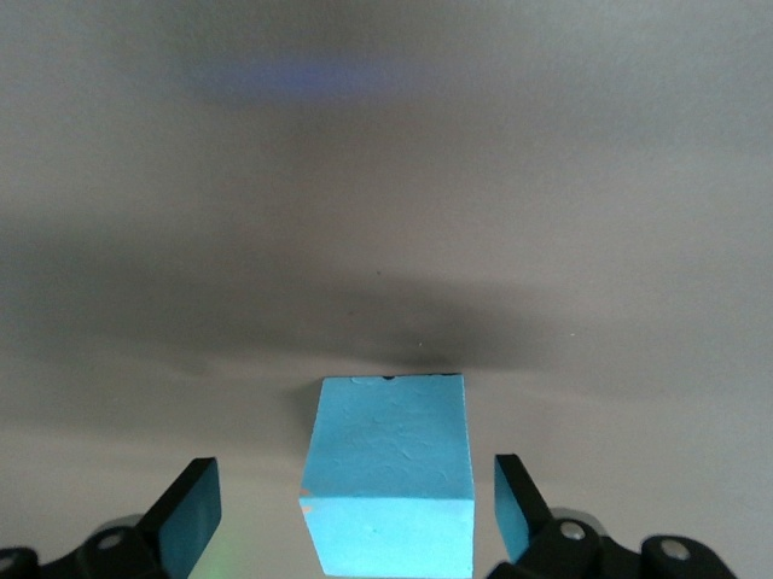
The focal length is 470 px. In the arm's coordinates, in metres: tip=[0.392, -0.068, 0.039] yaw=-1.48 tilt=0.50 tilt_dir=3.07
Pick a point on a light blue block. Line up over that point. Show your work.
Light blue block: at (389, 472)
Going straight down, the gripper lands at: (372, 367)
Error right in the image: about 0.010 m
Error up in the image: about -0.009 m
Image right, in the arm's axes = (cos(yaw), sin(yaw)) = (cos(-1.48), sin(-1.48)) = (0.091, -0.996)
Image up, in the arm's axes = (-sin(yaw), cos(yaw)) = (0.996, 0.091)
Move = error right * image right + error up * image up = 0.010 * (0.091, -0.996) + (-0.009) * (0.996, 0.091) = (-0.008, -0.011) m
New position = tip + move = (0.392, -0.068) + (-0.008, -0.011) = (0.384, -0.079) m
Distance to move = sqrt((-0.008)^2 + (-0.011)^2) = 0.014 m
Lined up before moving (within 0.02 m)? 0.014 < 0.02, so yes
